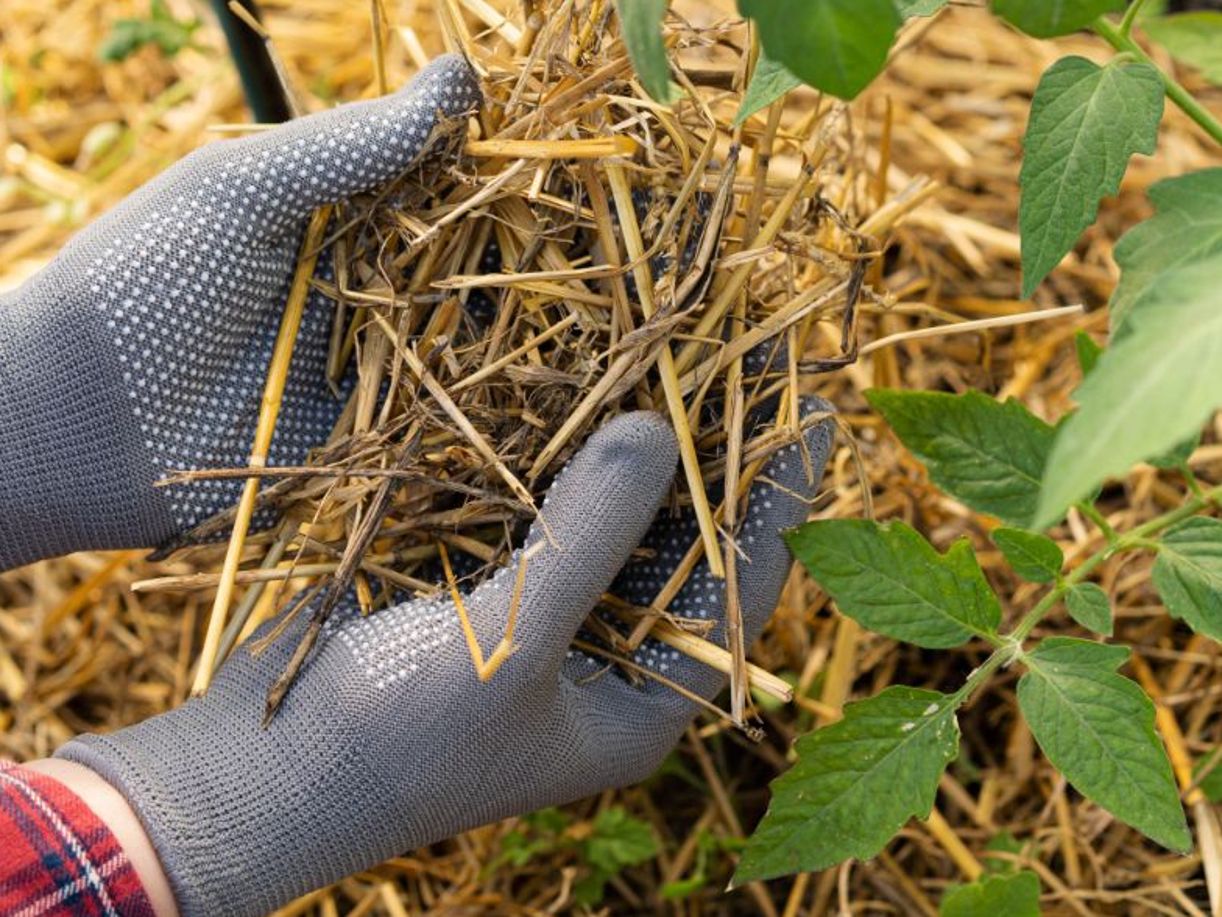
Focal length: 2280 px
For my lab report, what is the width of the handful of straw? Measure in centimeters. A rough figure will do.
18

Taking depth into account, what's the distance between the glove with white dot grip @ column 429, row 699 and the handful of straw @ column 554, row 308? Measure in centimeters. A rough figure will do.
12

